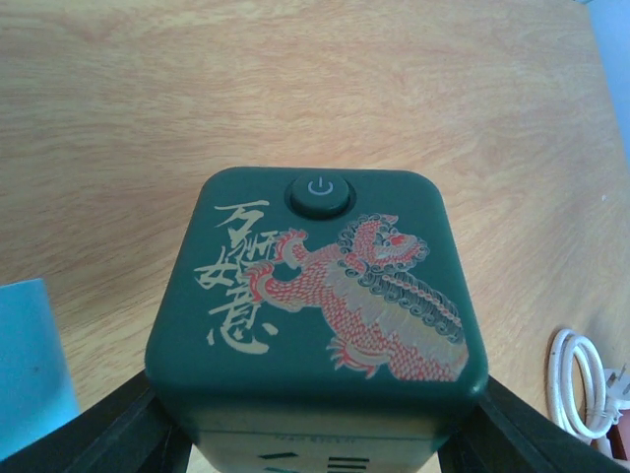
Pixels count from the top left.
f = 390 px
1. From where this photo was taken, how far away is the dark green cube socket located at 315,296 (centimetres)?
6.6 centimetres
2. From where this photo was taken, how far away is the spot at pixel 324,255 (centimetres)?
7.2 centimetres
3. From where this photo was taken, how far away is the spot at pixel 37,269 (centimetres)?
11.9 centimetres
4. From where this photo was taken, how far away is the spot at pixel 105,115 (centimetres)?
13.8 centimetres
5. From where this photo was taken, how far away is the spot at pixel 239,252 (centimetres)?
7.3 centimetres
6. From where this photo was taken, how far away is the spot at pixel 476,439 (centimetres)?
6.8 centimetres
